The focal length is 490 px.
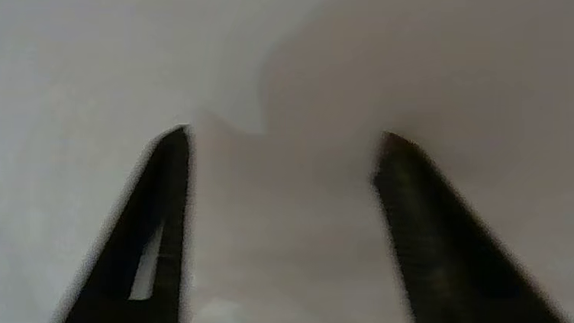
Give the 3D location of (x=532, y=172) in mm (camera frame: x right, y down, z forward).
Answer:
(95, 5, 198)

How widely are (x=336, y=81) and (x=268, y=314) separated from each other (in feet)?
0.340

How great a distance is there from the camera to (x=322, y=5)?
0.726ft

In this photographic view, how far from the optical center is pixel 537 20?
205 mm

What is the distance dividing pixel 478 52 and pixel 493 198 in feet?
0.196

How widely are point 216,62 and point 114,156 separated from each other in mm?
65

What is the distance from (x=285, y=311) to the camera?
20.4cm

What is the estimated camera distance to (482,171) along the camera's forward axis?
0.201 metres

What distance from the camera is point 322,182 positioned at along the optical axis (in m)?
0.210

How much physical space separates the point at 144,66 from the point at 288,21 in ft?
0.229

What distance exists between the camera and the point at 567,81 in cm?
20.0

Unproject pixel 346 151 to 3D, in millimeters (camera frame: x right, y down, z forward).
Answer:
(24, -4, 210)

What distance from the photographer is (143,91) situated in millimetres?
228

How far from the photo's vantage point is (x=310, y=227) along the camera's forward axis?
0.683 feet

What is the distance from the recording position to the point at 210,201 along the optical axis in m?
0.216

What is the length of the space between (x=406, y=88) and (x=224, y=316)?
123 millimetres

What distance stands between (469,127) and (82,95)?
0.575ft

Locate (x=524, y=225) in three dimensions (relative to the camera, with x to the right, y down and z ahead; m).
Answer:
(0.091, 0.025, 0.195)
